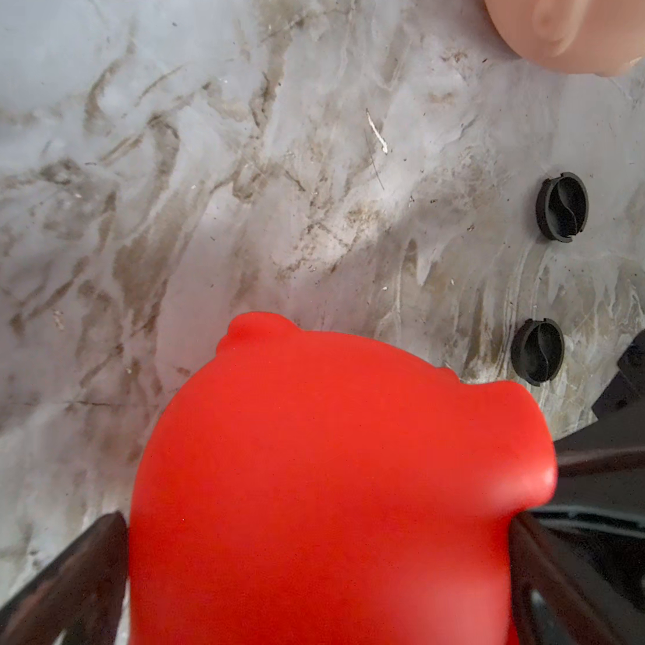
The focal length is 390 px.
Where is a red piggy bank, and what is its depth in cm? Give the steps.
Location: (338, 476)
Endpoints: (136, 478), (556, 478)
Apparent size = 556 - 136 = 420 px
Physical size ≈ 9.2 cm
Depth = focal length · physical size / apparent size = 390 · 9.2 / 420 = 8.5 cm
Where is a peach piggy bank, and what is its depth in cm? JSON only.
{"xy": [587, 7], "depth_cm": 13.9}
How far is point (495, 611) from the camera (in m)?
0.081
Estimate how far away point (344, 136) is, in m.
0.169
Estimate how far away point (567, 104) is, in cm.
22.2
